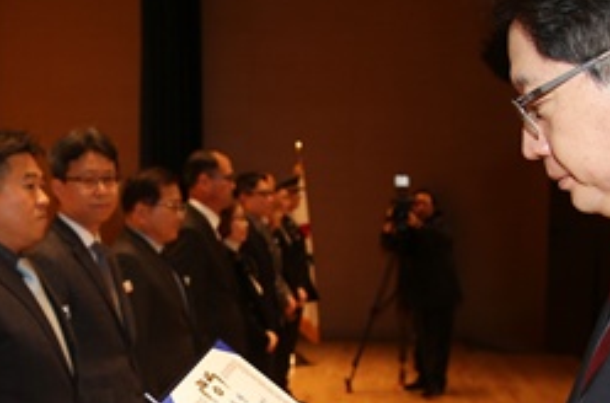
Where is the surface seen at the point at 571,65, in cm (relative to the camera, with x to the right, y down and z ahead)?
(29, -15, 119)

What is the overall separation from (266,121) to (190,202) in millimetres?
6872

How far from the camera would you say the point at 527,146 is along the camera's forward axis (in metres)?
1.36

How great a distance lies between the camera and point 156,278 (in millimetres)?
4083

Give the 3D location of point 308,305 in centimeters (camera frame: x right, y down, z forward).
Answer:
(2, 76, 743)

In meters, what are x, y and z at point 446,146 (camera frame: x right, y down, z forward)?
(1.52, -0.59, 11.67)

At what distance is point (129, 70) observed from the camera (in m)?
11.2

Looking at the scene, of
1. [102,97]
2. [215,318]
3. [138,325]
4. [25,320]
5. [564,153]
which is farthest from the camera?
[102,97]

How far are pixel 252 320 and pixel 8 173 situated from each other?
2784 mm

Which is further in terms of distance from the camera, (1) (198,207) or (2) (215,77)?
(2) (215,77)

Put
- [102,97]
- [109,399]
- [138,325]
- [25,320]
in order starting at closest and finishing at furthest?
[25,320] < [109,399] < [138,325] < [102,97]

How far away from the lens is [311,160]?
1184 centimetres

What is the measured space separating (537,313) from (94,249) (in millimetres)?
8425

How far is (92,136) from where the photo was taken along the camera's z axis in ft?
11.9

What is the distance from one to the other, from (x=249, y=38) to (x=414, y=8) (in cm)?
183

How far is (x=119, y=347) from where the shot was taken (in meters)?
3.22

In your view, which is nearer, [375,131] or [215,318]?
[215,318]

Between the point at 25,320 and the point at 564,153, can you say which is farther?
the point at 25,320

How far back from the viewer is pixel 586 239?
10741 millimetres

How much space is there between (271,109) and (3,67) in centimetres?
303

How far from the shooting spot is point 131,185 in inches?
165

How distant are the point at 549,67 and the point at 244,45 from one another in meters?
10.8

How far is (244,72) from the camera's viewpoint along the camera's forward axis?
38.9 ft
